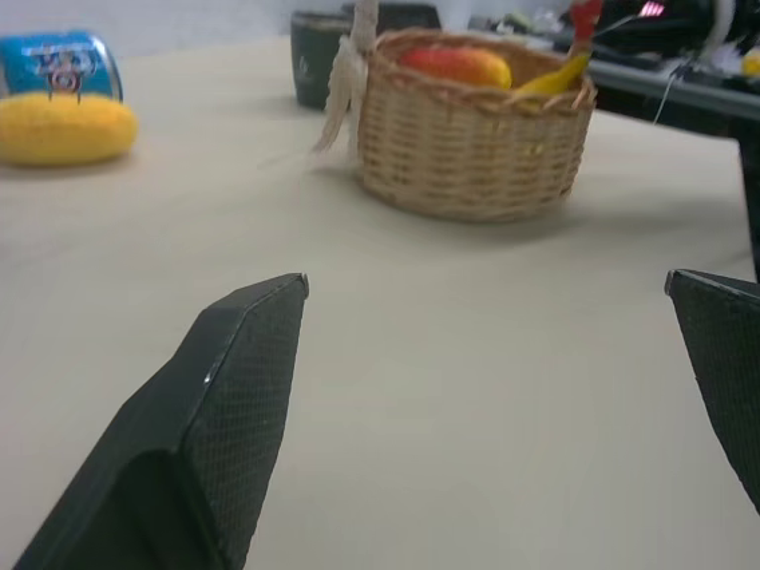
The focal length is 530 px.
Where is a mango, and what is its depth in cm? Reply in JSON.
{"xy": [477, 67], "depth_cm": 44.1}
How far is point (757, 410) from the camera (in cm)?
7.3
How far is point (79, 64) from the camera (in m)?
0.44
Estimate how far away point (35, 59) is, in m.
0.42
